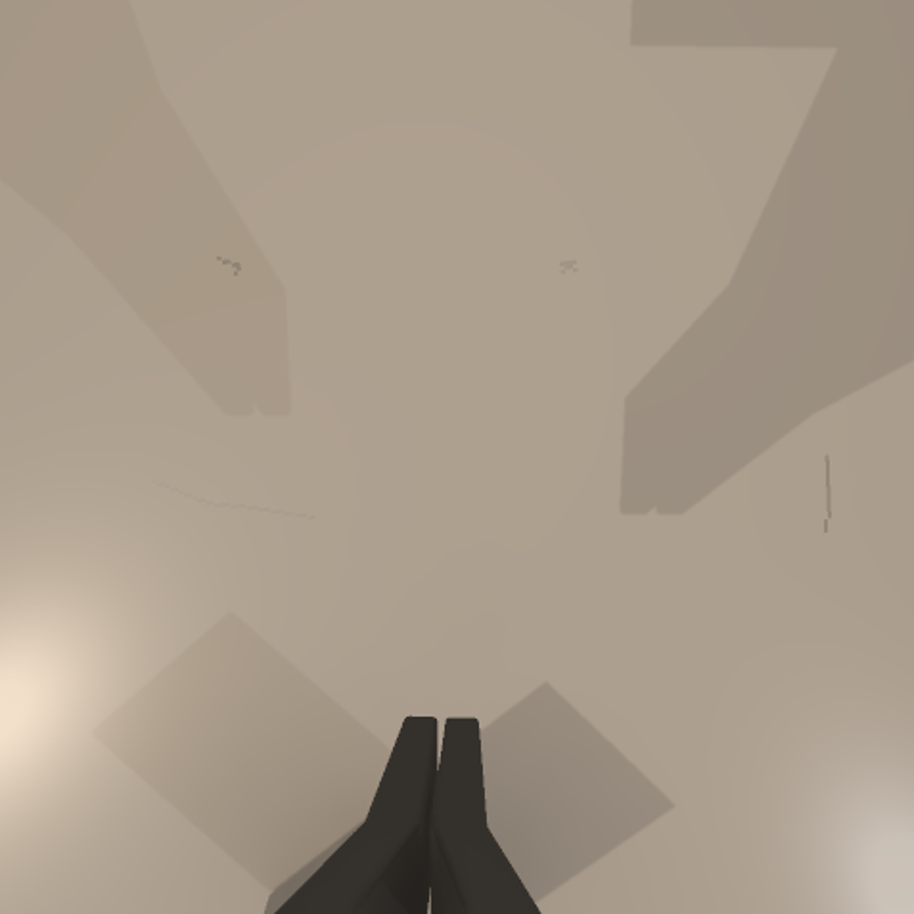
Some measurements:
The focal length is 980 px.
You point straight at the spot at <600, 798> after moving 1.0 inches right and 1.4 inches down.
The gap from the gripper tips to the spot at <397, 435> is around 2.1 inches.
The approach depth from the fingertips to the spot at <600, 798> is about 1.6 inches.
